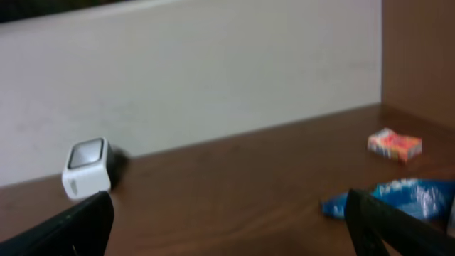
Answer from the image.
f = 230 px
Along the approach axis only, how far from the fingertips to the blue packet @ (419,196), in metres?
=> Roughly 0.166 metres.
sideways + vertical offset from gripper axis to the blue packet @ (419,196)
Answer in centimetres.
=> 25.5 centimetres to the right; 13.7 centimetres down.
